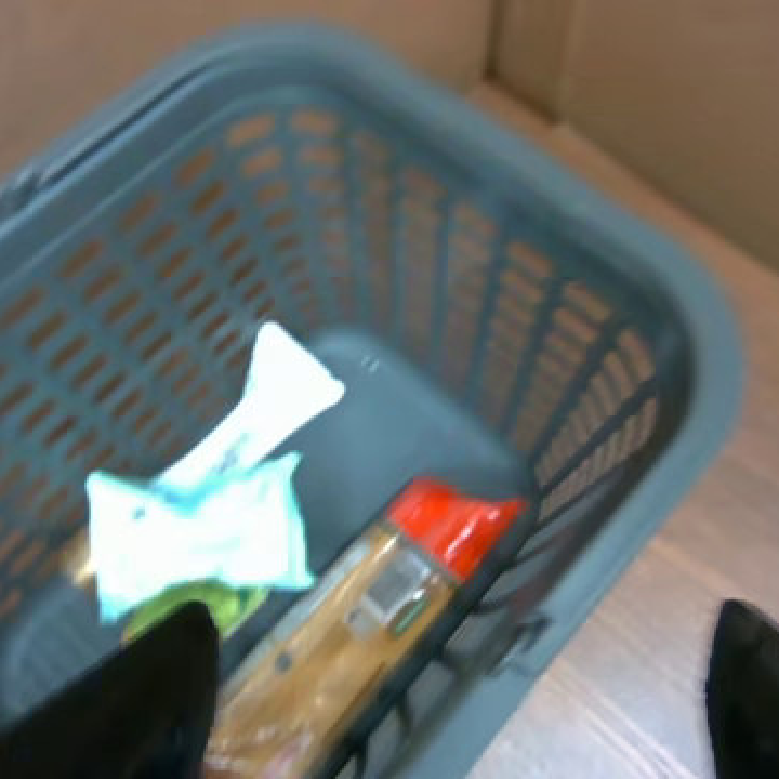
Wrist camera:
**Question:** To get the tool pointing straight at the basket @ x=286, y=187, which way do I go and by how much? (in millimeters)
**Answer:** That's 94 millimeters left and 1 millimeter up.

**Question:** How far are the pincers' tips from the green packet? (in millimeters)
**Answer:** 383 millimeters.

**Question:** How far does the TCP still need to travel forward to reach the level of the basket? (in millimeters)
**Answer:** About 339 millimeters.

